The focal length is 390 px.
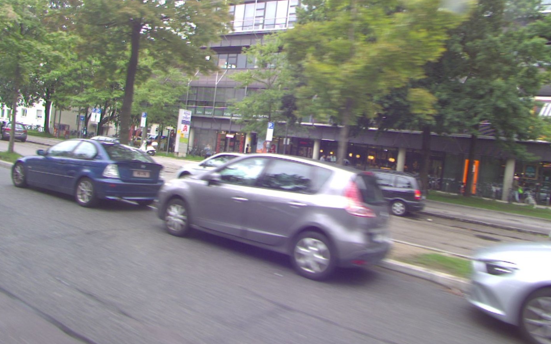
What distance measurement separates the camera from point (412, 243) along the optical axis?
9.24 m

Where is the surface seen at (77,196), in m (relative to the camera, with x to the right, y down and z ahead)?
(-4.21, 0.50, 8.37)

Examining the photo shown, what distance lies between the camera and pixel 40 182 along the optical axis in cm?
917

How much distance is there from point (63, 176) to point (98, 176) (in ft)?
3.65

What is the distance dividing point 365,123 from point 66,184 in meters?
19.1

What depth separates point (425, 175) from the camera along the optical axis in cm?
2224

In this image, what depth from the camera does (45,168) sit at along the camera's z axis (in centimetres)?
901

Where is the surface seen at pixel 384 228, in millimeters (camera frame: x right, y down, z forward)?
(1627, 807, 5694)

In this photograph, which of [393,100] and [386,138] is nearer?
[393,100]

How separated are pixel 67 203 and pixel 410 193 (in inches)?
450

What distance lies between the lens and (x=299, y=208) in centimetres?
548

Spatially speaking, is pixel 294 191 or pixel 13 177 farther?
pixel 13 177

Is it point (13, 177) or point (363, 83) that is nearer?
point (363, 83)

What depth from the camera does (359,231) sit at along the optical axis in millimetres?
5212

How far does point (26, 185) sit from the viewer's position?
31.6 feet

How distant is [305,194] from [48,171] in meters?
6.58

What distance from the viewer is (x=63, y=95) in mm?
39082

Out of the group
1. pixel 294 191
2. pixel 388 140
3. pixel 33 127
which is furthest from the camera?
pixel 33 127

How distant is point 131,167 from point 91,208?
1.15m

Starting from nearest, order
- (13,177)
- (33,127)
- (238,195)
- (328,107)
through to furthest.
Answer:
(238,195) < (328,107) < (13,177) < (33,127)

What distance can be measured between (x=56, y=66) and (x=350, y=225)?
15800mm

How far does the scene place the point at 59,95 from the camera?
3891 centimetres

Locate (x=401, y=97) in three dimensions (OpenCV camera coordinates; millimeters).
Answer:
(5590, -3193, 16813)
